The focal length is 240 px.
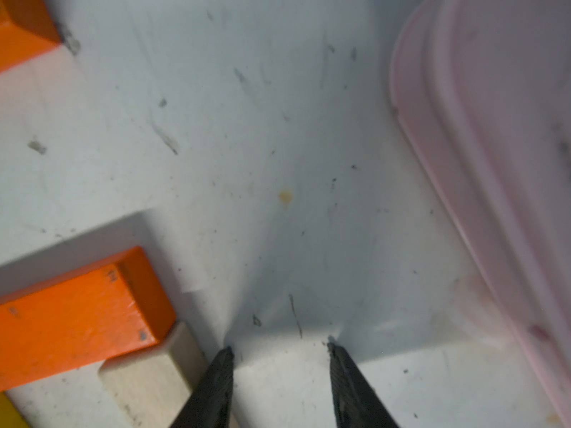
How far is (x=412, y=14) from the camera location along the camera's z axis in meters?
0.07

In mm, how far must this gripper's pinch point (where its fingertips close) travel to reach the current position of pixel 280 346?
7

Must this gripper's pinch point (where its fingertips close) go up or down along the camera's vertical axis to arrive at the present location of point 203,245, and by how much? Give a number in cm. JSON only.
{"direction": "up", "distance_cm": 4.3}

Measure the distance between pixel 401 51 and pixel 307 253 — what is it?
2.34 inches

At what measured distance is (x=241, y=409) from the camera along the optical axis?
98 mm

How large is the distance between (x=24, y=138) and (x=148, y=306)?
6.2 cm

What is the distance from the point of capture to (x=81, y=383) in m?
0.10

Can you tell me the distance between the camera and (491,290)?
0.08m

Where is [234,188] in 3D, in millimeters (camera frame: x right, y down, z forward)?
(-16, -7, 76)

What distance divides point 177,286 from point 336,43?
8.7 centimetres

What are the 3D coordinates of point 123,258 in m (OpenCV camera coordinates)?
(-0.050, 0.013, 0.072)

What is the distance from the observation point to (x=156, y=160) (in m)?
0.07

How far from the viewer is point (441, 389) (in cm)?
9.5

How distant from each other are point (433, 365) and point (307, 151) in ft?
0.29

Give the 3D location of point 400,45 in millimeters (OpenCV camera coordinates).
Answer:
(30, -41, 66)

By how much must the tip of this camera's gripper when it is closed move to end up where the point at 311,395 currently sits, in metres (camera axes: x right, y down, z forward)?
(0.014, 0.015, 0.003)

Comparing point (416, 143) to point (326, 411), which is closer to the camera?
point (416, 143)

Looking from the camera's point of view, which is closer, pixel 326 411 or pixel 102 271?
pixel 102 271

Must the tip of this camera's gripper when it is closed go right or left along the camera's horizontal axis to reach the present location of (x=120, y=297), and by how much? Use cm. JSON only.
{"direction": "left", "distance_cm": 4.6}

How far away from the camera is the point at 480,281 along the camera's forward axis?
0.08m

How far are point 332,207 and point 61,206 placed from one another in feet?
0.30

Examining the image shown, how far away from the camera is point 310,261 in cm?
8.2

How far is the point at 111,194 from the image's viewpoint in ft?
0.25

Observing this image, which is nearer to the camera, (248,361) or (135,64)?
(135,64)

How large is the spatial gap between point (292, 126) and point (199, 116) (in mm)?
28
